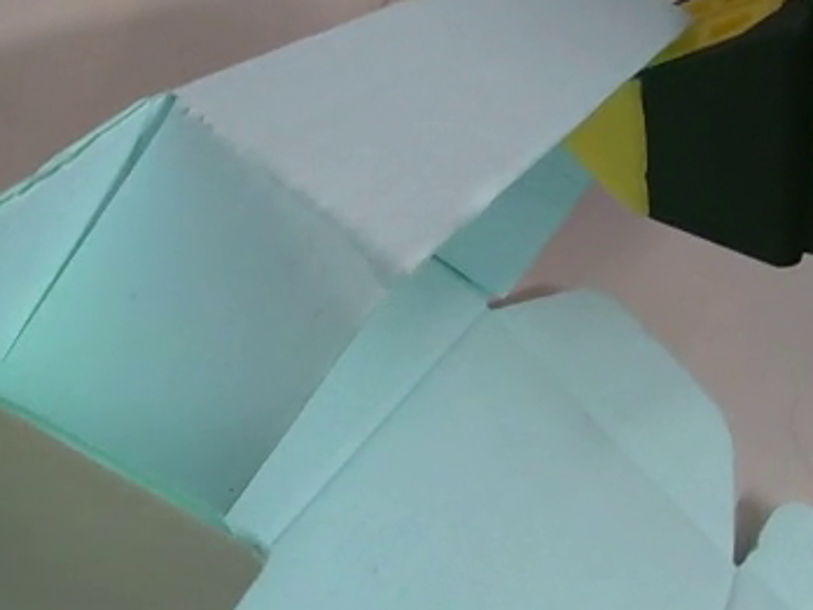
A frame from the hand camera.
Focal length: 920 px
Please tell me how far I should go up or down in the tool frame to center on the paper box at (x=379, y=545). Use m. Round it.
Down 0.10 m.

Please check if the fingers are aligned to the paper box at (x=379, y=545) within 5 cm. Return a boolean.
False

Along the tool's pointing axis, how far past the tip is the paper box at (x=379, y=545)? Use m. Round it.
0.08 m.

